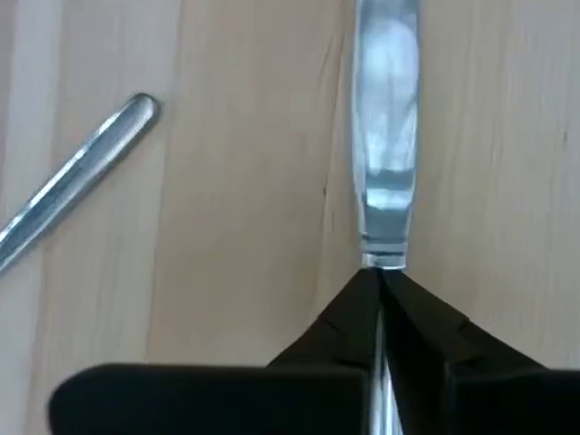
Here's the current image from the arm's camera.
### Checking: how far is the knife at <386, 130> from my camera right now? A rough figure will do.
4 in

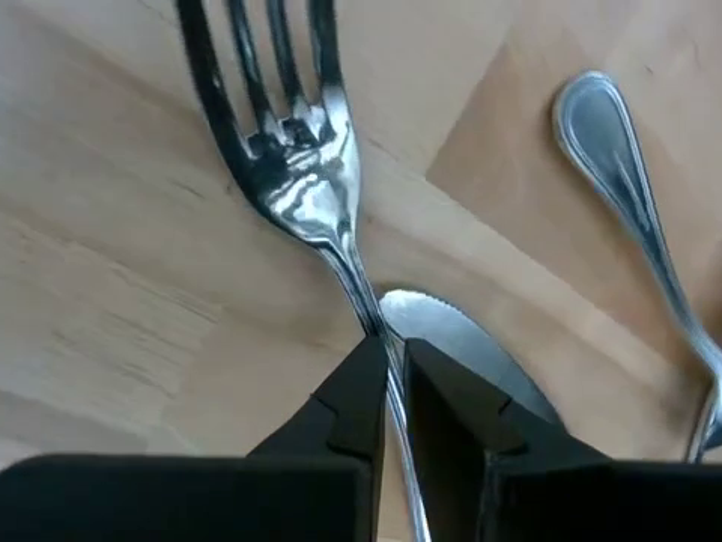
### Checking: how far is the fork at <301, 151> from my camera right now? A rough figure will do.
4 in

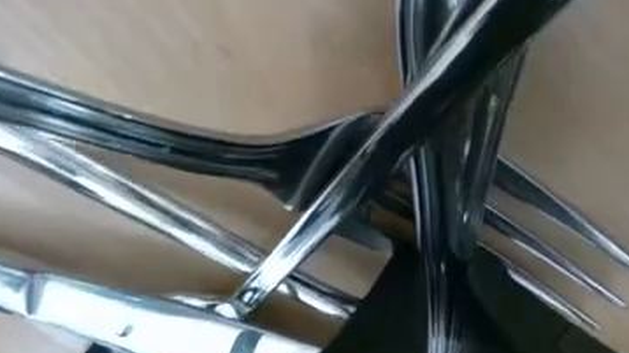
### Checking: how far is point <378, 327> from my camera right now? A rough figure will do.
3 in

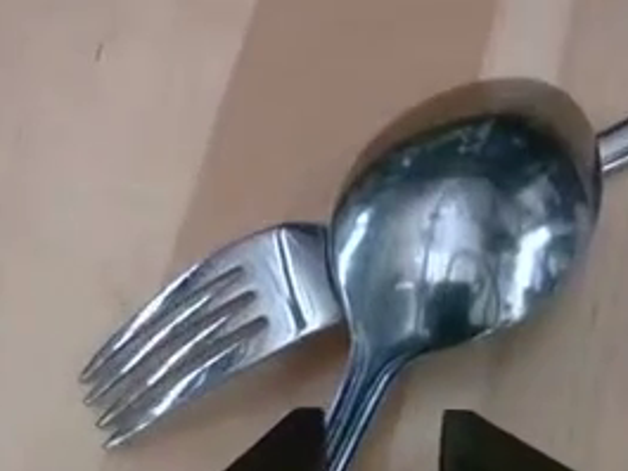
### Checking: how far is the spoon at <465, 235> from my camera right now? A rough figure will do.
4 in

